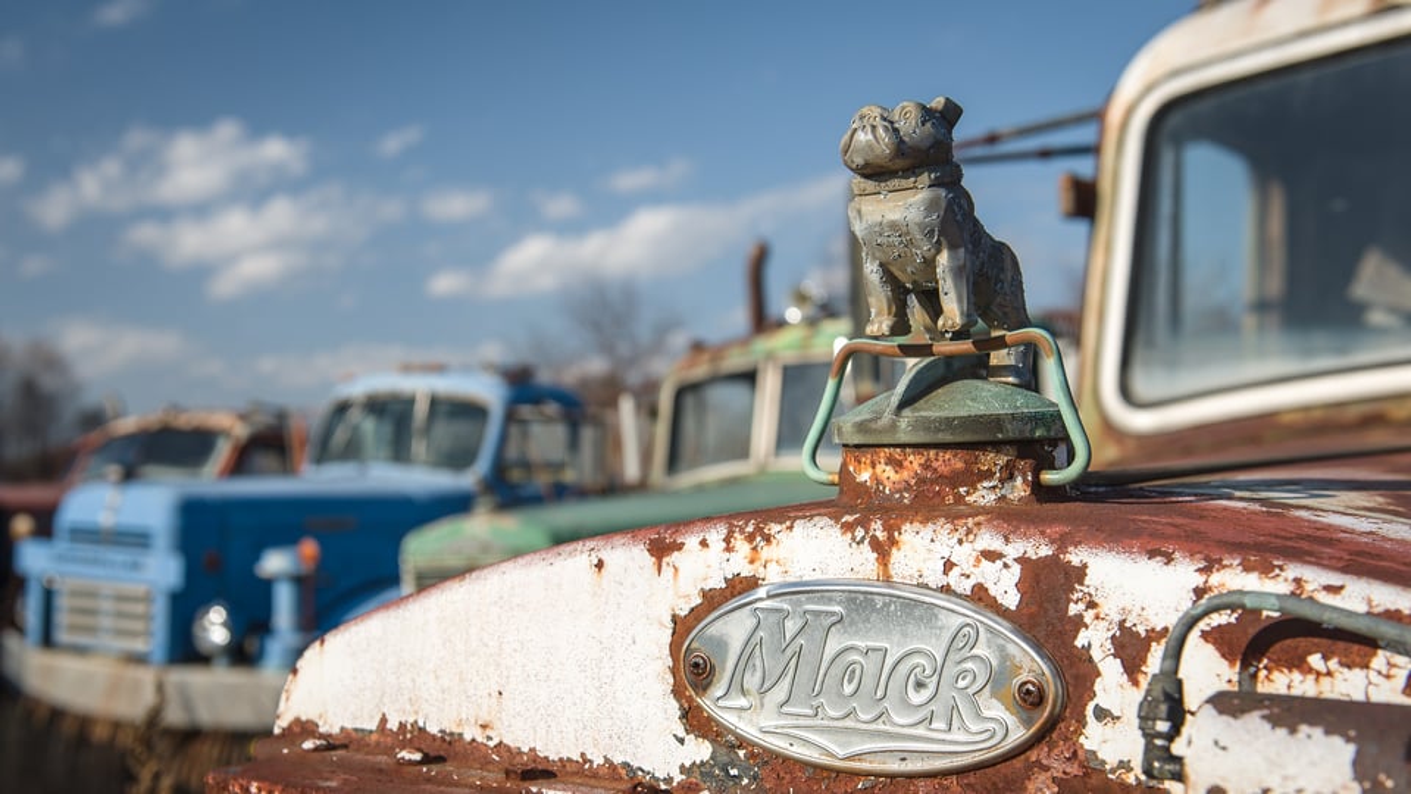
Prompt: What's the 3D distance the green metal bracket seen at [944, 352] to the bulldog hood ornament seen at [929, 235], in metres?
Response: about 0.049 metres

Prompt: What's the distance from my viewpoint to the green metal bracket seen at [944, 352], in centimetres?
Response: about 76.3 centimetres

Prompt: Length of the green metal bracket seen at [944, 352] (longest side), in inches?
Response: about 3.9 inches

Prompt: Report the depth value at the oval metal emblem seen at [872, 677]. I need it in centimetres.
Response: about 70.0 centimetres

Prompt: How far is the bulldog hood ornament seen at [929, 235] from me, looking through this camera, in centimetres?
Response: about 74.7 centimetres

